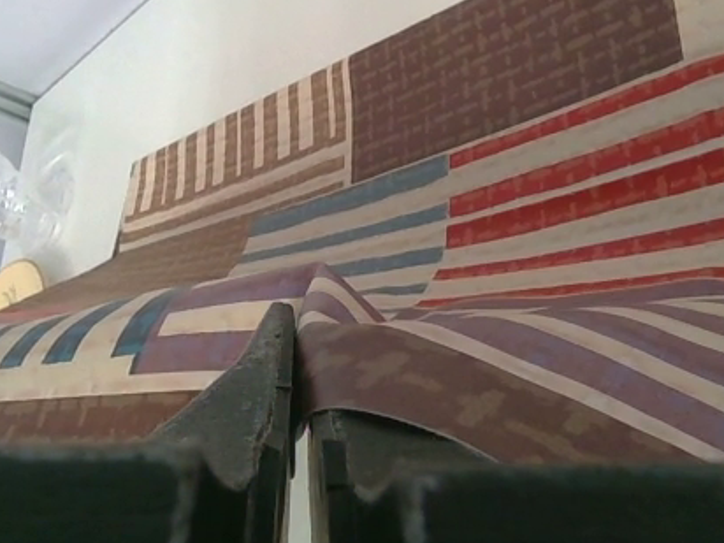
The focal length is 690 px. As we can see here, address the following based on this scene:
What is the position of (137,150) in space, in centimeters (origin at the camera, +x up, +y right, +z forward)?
(11.0, -20.2, 60.5)

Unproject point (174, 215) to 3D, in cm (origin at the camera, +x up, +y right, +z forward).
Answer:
(4.5, -14.6, 52.9)

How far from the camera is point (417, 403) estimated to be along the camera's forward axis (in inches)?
3.70

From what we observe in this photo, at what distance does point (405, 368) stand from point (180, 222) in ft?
1.453

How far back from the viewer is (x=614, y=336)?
0.853ft

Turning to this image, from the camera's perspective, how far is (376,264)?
375 millimetres

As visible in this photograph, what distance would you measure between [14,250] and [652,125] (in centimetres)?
69.4

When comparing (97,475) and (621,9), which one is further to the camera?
(621,9)

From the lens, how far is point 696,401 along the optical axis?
23.1 cm

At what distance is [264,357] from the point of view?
11.0 cm

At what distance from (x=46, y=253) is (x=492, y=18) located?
20.36 inches

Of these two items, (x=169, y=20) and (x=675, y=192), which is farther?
(x=169, y=20)

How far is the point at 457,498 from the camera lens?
0.126ft

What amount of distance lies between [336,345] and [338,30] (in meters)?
0.379

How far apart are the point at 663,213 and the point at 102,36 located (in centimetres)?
66.8

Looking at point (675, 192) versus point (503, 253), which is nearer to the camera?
point (675, 192)

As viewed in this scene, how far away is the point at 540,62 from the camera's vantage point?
341mm

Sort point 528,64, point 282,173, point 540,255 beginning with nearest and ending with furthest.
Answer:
1. point 540,255
2. point 528,64
3. point 282,173

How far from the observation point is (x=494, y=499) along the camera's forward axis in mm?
36

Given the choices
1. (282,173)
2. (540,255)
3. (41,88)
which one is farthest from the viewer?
(41,88)

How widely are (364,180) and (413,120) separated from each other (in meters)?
0.044

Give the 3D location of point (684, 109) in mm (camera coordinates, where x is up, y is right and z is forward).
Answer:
(66, 130, 285)

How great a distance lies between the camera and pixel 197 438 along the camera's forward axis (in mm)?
80
